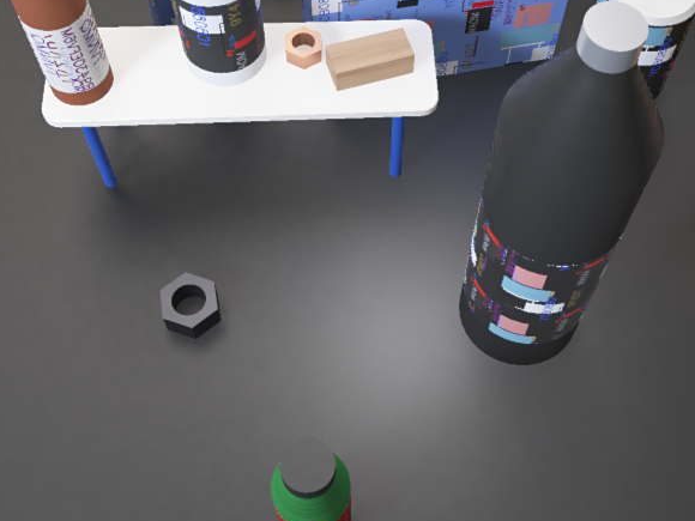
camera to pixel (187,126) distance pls Measured from the camera, pixel (187,126) is 0.797 m away.
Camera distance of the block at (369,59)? In camera coordinates, the block at (369,59) has a depth of 0.685 m.
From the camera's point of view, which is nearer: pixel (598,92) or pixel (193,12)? Between pixel (193,12) and pixel (598,92), the nearer to the camera turns out to be pixel (598,92).
